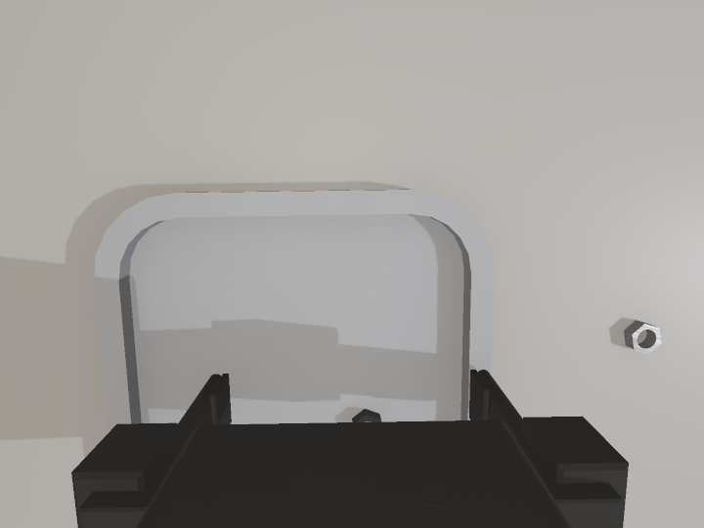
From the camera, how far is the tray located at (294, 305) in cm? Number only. 16.1
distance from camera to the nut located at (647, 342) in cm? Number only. 17.1
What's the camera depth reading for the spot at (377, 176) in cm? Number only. 16.0
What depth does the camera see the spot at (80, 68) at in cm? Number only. 15.0
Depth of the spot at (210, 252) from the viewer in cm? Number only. 15.7
